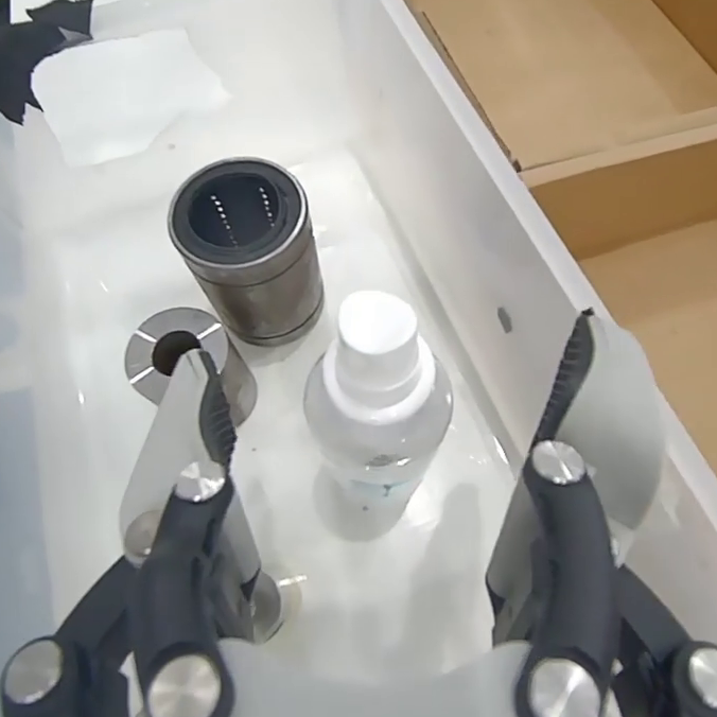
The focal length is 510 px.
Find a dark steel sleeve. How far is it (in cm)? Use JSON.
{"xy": [245, 252], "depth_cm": 17.8}
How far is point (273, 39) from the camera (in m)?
0.218
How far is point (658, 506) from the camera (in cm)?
13.8
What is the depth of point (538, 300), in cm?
16.0
